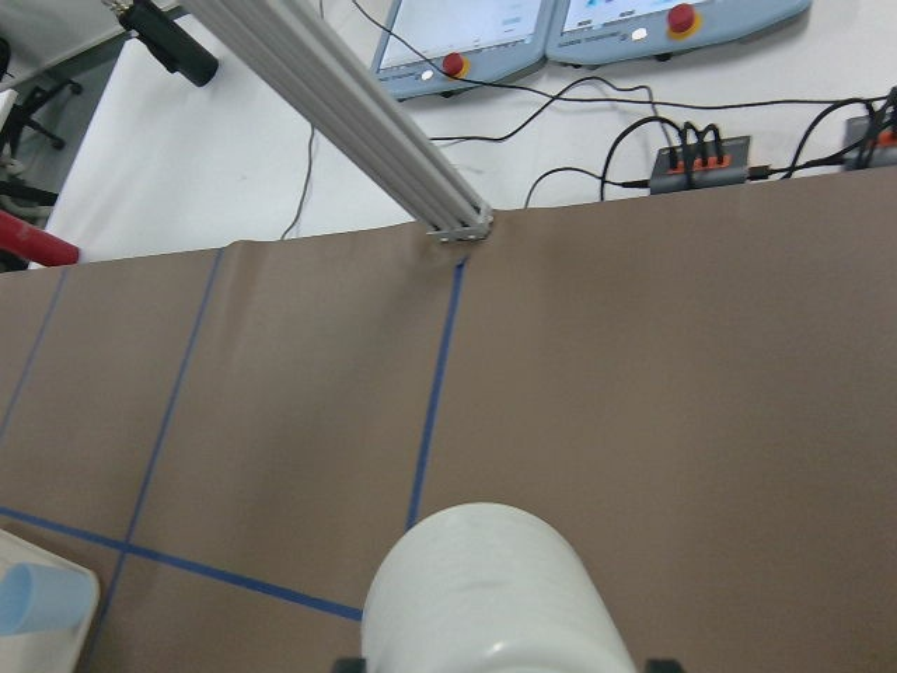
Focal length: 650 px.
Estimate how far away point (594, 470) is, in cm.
52.1
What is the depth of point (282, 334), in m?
0.77
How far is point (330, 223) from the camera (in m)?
0.96
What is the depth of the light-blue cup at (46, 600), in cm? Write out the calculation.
True size ≈ 6.8 cm
Edge pixels: (46, 567), (46, 630)
Size in the image = 630 − 567 = 63 px
Depth = focal length × true size ÷ size in the image = 650 × 6.8 ÷ 63 = 70.2 cm
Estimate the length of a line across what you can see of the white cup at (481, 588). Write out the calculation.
True size ≈ 6.1 cm
Edge pixels: (372, 588), (594, 588)
Size in the image = 594 − 372 = 222 px
